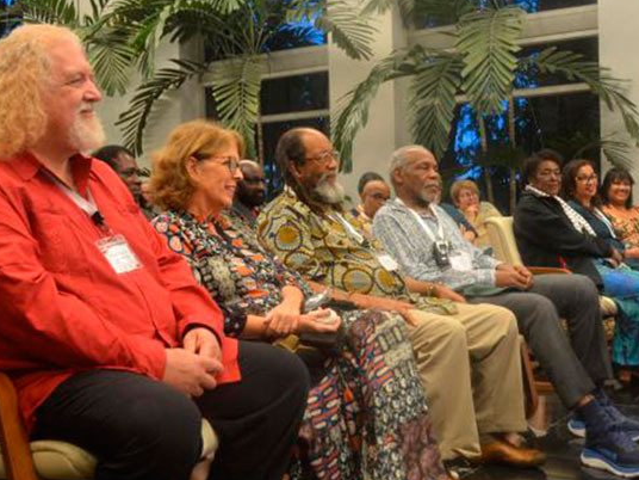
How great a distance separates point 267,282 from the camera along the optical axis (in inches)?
98.5

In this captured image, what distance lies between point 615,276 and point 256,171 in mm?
2196

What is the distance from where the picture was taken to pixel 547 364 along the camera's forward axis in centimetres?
316

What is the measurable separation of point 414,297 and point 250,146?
419 centimetres

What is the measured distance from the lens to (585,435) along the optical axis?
314 cm

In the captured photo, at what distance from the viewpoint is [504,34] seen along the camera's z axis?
5.95m

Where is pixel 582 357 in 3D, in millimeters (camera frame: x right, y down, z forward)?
(1123, 502, 3511)

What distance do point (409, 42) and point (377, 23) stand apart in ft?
1.35

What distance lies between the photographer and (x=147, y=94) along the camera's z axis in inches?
323

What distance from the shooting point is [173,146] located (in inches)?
97.9

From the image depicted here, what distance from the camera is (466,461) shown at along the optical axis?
316 cm

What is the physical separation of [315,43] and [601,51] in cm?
298

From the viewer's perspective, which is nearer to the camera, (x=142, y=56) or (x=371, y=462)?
(x=371, y=462)

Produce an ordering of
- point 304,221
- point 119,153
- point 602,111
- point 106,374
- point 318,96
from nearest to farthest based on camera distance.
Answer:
point 106,374, point 304,221, point 119,153, point 602,111, point 318,96

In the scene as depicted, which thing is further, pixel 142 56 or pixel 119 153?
pixel 142 56

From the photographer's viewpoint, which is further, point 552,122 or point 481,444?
point 552,122

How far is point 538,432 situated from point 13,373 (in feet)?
7.88

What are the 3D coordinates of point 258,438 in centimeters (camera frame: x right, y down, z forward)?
(-15, 48, 202)

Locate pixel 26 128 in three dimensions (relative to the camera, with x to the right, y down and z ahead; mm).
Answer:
(-647, -246, 1918)

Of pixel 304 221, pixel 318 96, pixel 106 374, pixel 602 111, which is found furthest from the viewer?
pixel 318 96

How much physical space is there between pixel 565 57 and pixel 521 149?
2.74 feet

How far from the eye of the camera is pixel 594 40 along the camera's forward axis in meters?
7.49

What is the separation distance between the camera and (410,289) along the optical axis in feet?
10.7
